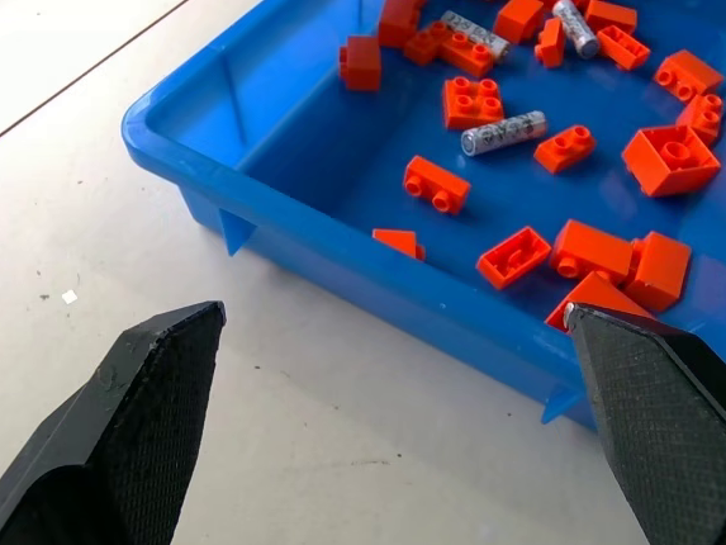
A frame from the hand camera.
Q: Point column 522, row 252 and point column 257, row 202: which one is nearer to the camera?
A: point column 257, row 202
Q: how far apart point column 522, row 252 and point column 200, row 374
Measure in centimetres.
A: 16.7 centimeters
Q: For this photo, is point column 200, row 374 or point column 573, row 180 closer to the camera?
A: point column 200, row 374
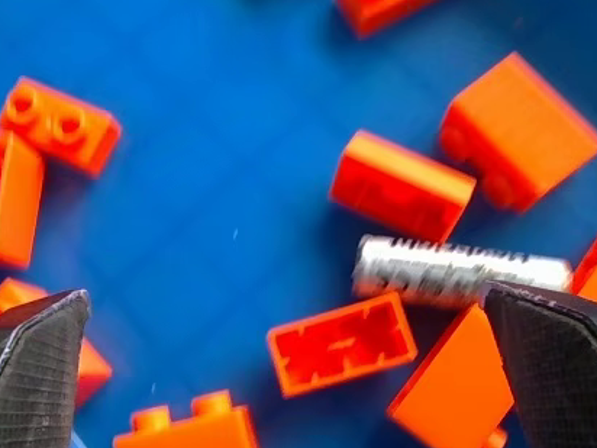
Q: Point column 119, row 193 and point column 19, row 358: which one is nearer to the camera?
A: point column 19, row 358
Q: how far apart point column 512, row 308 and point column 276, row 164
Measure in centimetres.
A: 8.1 centimeters
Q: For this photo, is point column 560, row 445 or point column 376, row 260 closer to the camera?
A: point column 560, row 445
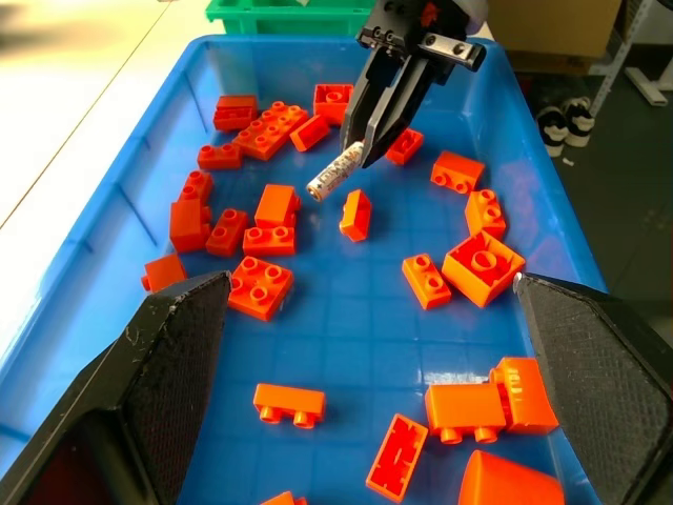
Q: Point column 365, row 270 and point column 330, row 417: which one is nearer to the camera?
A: point column 330, row 417
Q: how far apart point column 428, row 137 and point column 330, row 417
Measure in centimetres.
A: 22.3 centimeters
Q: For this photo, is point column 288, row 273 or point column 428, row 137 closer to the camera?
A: point column 288, row 273
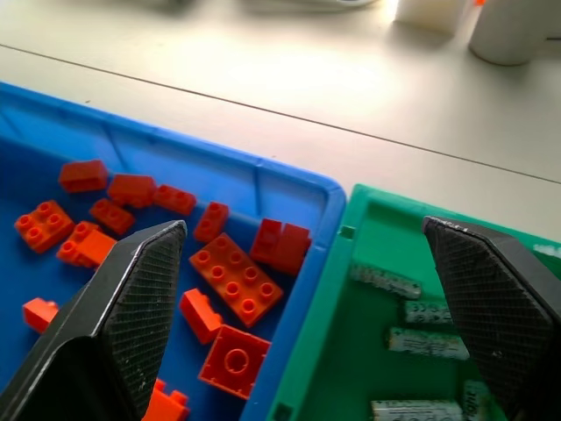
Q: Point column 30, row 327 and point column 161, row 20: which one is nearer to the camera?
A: point column 30, row 327
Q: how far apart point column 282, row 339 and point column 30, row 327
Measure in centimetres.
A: 16.8 centimeters
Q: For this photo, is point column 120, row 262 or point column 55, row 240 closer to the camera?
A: point column 120, row 262
